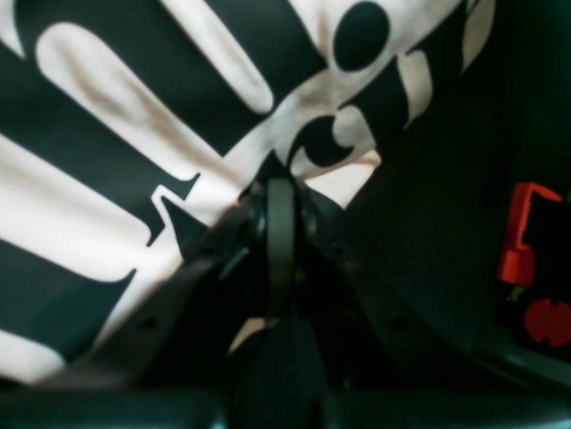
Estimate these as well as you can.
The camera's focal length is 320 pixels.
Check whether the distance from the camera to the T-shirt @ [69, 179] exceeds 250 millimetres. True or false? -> false
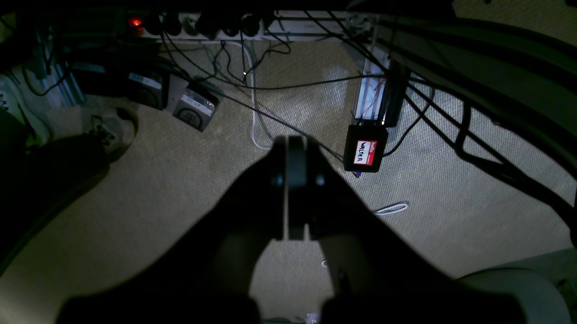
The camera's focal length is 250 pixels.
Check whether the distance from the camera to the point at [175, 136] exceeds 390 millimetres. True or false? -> true
